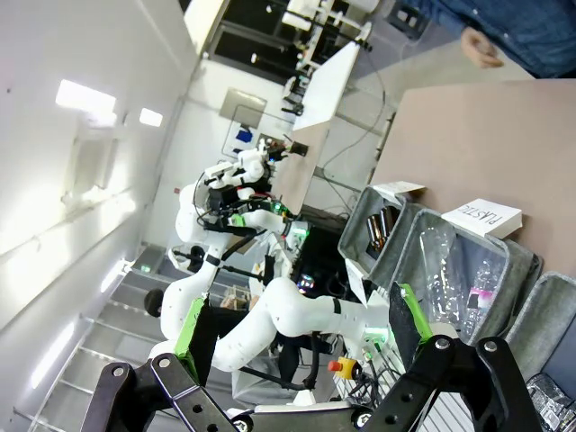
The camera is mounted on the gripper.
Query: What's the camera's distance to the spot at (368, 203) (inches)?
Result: 35.4
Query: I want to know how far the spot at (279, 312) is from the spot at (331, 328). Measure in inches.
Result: 6.2
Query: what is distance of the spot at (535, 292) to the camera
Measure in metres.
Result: 0.303
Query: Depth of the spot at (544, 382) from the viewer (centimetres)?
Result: 29.7
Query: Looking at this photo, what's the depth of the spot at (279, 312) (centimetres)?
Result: 82.7
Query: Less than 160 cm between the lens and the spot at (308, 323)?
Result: yes
